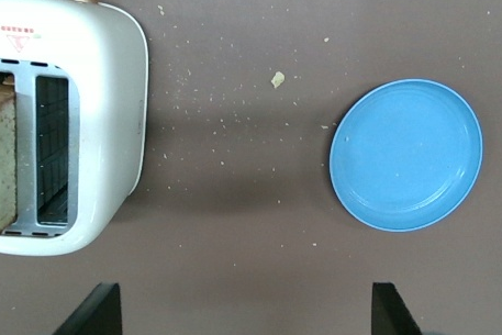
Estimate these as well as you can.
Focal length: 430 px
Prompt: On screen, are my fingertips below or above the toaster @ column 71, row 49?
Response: The fingertips appear below the toaster @ column 71, row 49 in the image.

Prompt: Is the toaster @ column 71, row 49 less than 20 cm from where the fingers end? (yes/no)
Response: no

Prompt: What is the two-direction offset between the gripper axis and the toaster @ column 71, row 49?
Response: You'd move 15.0 cm to the left and 11.1 cm up.

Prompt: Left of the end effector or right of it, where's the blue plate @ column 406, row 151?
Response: Should be right.

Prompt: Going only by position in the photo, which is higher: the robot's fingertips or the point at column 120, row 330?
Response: In the photo, the robot's fingertips appear higher than the point at column 120, row 330.

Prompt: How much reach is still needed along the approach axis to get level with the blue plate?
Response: That'd be 38.6 cm.

